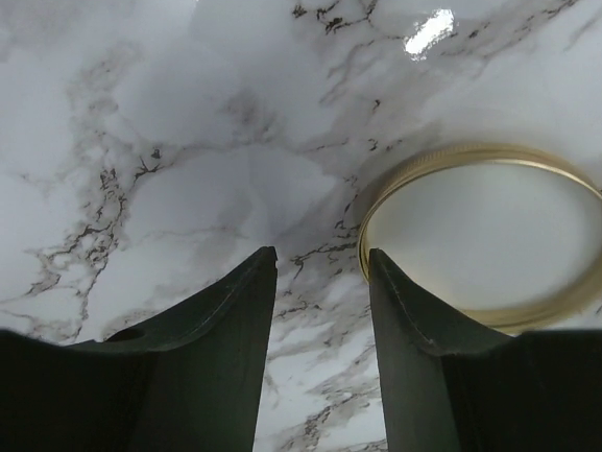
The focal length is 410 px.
Input: gap between jaw tips and the gold tin at (576,298)? A rough figure will do.
Output: It's 11cm.
